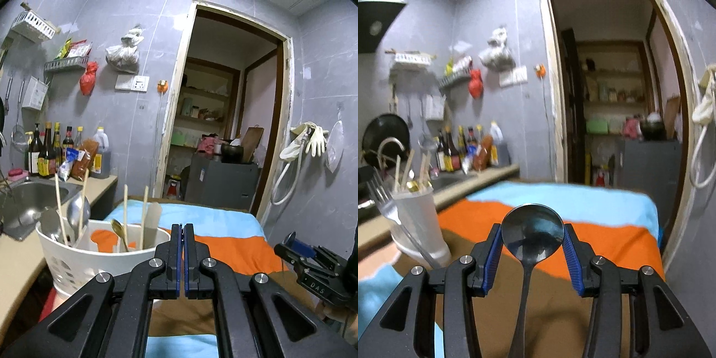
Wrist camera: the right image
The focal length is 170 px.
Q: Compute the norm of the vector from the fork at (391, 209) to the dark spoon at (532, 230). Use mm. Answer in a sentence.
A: The fork at (391, 209) and the dark spoon at (532, 230) are 258 mm apart.
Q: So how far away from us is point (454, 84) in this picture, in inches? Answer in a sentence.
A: Seen from the camera, point (454, 84) lies at a depth of 36.8 in.
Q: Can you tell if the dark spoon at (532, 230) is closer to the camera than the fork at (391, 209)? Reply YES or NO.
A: YES
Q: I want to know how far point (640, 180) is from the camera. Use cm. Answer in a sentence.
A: Point (640, 180) is at a depth of 101.2 cm.
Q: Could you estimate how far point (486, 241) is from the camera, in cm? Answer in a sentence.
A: In camera coordinates, point (486, 241) has a depth of 9.4 cm.
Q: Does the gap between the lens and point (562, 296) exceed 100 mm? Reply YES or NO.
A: YES
